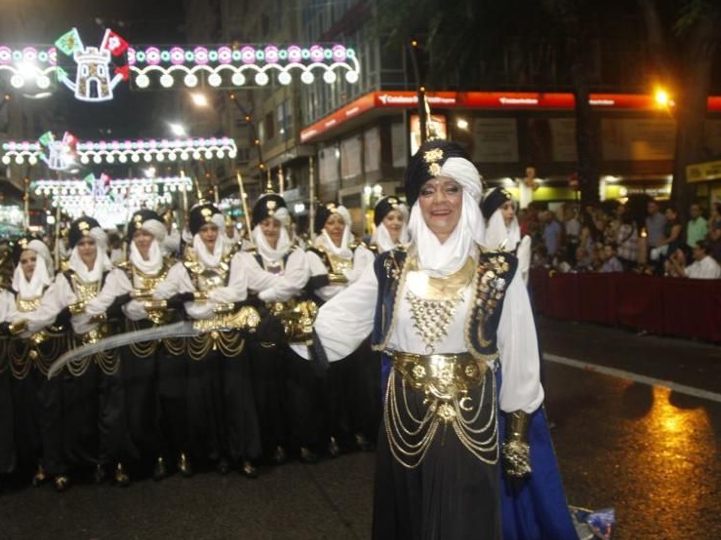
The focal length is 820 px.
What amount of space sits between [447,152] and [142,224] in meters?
4.23

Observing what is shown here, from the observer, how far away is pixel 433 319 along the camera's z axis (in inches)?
137

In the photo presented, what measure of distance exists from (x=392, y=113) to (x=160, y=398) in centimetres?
2676

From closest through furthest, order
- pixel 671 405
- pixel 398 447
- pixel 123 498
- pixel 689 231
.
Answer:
pixel 398 447 < pixel 123 498 < pixel 671 405 < pixel 689 231

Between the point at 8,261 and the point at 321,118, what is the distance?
3049cm

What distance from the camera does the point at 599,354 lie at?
481 inches

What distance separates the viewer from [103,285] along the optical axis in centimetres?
701

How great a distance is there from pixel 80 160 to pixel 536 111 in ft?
61.4

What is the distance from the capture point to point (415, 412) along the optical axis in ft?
11.2

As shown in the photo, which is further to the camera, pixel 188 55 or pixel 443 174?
pixel 188 55

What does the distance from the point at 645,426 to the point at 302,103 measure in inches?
1481

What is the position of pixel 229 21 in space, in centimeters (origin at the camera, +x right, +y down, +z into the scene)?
(-999, -1901, 6329)

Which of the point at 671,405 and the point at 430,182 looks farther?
the point at 671,405

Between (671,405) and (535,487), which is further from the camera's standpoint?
(671,405)

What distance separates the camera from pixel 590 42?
33.6 metres

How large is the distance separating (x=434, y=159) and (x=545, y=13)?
1962 cm

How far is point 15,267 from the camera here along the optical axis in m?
7.50

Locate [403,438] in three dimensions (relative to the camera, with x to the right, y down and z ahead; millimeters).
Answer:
(180, 704, 3425)

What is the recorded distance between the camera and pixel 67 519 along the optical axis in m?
5.88

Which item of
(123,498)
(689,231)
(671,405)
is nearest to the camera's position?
(123,498)

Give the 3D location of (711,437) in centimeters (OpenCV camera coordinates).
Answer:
(307, 146, 709)

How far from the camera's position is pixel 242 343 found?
696cm

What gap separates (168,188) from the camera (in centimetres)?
4662
